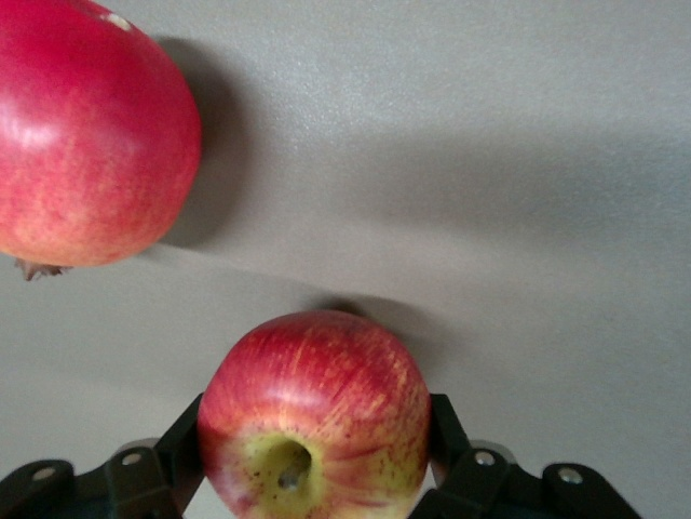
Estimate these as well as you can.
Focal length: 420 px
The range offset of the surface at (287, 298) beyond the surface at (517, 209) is 27 millimeters.
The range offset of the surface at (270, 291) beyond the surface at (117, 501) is 83 millimeters.
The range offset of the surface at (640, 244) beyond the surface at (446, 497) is 51 millimeters.
